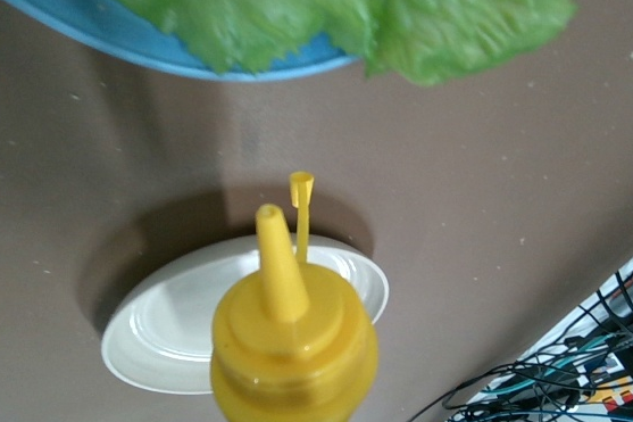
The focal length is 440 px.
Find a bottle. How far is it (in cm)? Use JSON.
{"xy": [294, 341], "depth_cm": 9.9}
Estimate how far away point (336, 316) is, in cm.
10.4
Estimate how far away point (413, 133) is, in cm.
24.6
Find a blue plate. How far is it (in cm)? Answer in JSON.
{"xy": [203, 63], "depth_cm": 15.1}
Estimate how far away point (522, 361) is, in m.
0.795
